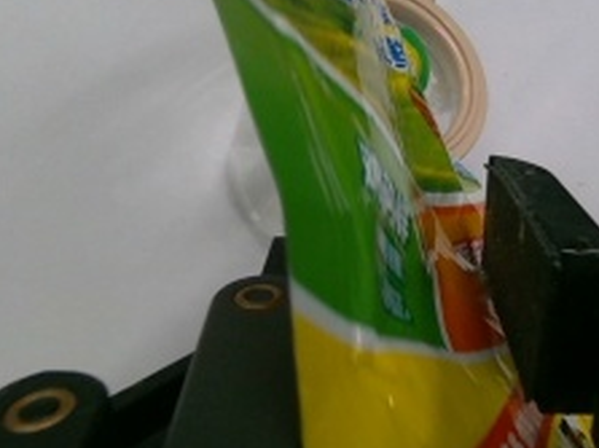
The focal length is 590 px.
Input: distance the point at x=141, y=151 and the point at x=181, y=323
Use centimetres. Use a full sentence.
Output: From the point at x=141, y=151 to the point at x=181, y=323 it is 7.6 cm.
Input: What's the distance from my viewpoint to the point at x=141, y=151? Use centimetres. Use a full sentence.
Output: The point at x=141, y=151 is at a depth of 25.9 cm.
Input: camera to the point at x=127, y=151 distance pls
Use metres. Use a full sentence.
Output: Seen from the camera, the point at x=127, y=151 lies at a depth of 0.258 m.
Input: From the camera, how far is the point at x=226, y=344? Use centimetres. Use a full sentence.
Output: The z-distance from the camera to the point at x=226, y=344 is 6.9 cm.
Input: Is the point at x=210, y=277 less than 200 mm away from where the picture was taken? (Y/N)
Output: N
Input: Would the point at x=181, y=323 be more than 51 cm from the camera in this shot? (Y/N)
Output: N
